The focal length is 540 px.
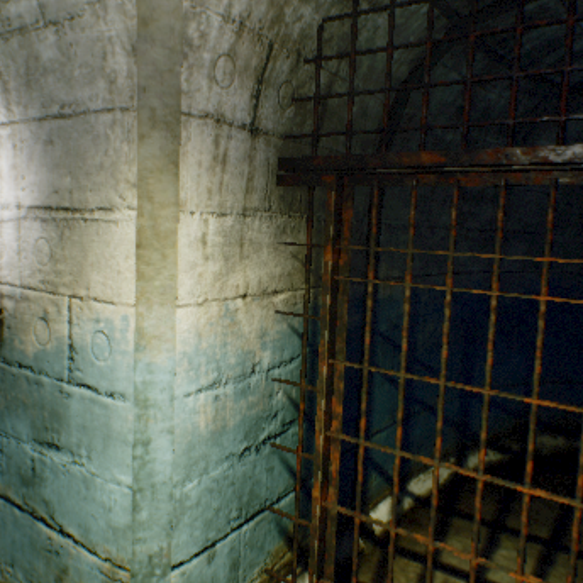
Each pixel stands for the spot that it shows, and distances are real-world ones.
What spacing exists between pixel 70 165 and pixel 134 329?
670 millimetres

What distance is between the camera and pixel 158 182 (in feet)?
5.96

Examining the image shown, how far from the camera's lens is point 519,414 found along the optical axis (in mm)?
4786

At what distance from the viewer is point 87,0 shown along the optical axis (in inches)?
67.6

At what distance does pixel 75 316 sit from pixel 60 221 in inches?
14.5

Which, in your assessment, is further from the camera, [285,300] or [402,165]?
[285,300]

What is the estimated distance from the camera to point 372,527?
11.0 ft

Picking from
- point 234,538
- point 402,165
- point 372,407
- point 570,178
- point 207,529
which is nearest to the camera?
point 570,178

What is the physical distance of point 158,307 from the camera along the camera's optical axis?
6.14ft

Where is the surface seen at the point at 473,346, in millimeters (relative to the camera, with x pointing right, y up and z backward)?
(1450, -432, -4367)

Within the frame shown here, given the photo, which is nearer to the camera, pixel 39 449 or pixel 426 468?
pixel 39 449

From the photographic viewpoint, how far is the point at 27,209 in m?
2.17

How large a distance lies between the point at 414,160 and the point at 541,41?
6.32 ft

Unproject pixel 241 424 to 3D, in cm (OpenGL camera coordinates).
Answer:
(-21, -55, -228)

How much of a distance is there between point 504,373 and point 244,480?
9.98ft

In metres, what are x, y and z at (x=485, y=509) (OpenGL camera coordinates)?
(1.34, -1.50, -3.82)

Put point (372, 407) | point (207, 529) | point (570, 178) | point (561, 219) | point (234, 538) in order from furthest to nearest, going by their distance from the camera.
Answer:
point (561, 219) → point (372, 407) → point (234, 538) → point (207, 529) → point (570, 178)

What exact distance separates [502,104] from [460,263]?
3.83ft

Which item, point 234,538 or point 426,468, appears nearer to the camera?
point 234,538

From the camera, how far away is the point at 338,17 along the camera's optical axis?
2.11 m

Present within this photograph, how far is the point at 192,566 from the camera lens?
2.11m

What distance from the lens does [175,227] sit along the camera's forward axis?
1848 mm

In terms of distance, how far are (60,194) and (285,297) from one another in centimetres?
103
